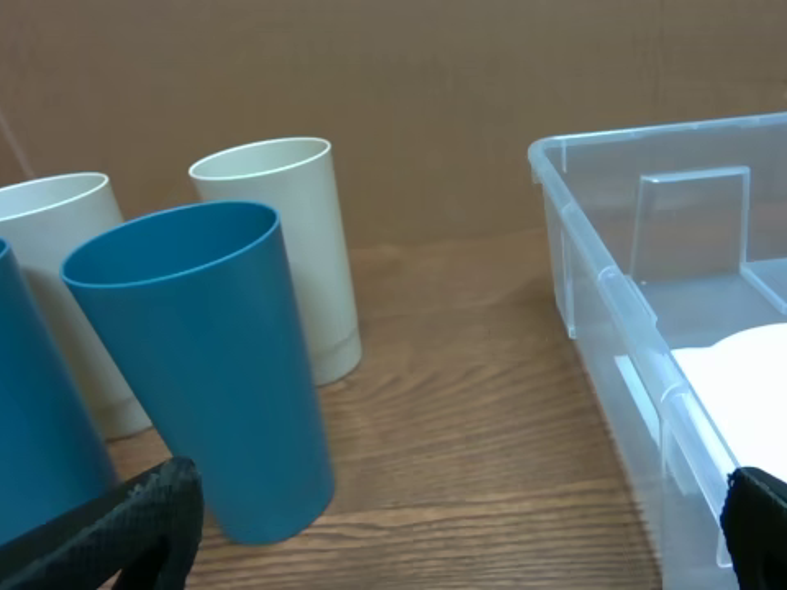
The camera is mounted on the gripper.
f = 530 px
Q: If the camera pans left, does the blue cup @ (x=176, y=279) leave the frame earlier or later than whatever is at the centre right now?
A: later
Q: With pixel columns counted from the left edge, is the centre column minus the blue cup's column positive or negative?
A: positive
